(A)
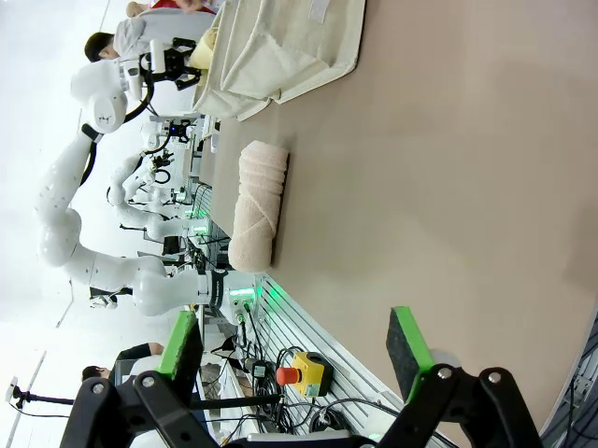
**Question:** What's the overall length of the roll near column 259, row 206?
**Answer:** Around 20.9 cm.

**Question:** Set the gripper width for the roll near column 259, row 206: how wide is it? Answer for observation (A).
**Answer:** Around 7.5 cm.

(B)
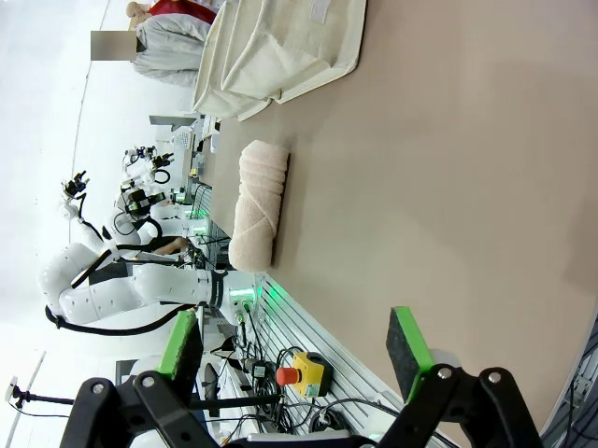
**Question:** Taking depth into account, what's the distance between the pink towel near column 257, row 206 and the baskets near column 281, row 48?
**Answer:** Around 25.9 cm.

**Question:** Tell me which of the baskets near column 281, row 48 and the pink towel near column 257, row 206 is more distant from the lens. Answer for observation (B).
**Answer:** The pink towel.

